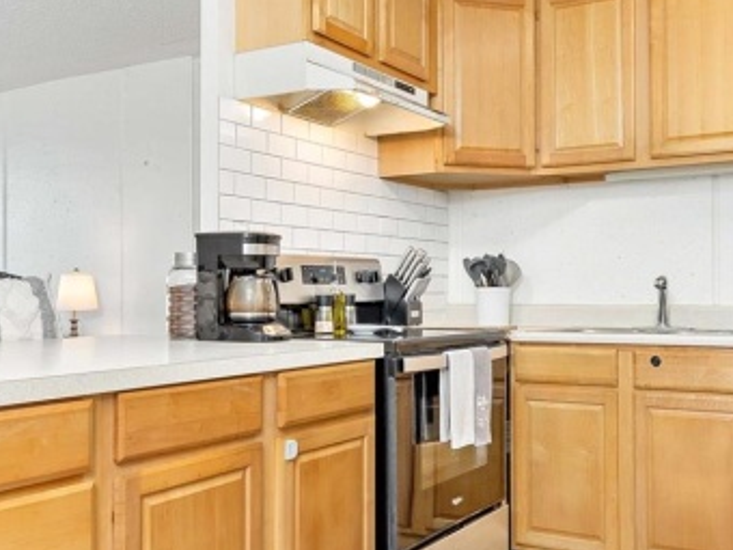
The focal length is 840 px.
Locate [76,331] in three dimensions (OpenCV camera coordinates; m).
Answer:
(-1.94, 0.38, 5.91)

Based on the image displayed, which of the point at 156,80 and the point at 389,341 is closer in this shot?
the point at 389,341

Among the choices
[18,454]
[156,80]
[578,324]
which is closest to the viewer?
[18,454]

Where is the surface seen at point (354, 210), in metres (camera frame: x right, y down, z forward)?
(-0.03, -0.26, 3.40)

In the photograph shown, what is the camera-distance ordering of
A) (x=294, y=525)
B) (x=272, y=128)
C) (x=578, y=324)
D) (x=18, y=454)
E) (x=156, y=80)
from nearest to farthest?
(x=18, y=454) < (x=294, y=525) < (x=272, y=128) < (x=578, y=324) < (x=156, y=80)

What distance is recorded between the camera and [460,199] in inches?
157

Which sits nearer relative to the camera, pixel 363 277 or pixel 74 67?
pixel 363 277

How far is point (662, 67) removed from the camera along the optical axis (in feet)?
10.3

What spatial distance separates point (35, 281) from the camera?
3460mm

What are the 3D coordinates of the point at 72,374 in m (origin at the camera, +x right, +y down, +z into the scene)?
(-0.52, 0.18, 1.55)

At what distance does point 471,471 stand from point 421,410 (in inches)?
16.6

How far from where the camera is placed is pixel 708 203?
336 cm

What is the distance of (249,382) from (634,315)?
208 centimetres

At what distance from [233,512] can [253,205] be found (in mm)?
1236

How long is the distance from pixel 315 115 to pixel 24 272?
4.18 metres

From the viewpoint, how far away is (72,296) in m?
5.86

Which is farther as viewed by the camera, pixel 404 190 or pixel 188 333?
pixel 404 190

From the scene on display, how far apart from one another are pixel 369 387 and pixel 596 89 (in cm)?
164

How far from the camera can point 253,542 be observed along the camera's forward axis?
198cm

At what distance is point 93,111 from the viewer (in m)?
6.17

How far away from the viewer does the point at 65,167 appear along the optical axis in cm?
631

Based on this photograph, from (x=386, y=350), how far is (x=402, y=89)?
105cm

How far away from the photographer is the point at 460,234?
13.1 feet
